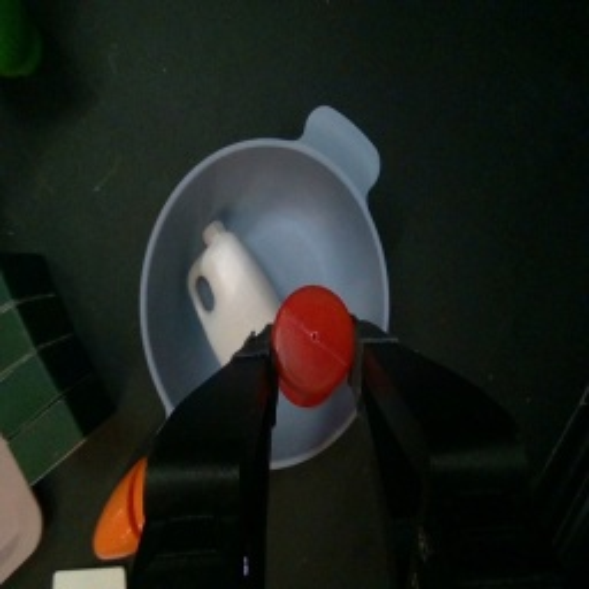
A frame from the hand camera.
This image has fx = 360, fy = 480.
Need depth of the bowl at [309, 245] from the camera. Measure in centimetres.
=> 22.1
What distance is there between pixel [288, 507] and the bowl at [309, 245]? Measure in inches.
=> 5.1
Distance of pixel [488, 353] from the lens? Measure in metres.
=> 0.242
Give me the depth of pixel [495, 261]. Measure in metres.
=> 0.239
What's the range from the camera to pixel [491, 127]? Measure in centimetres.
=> 23.5
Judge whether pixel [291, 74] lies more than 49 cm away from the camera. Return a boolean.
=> False
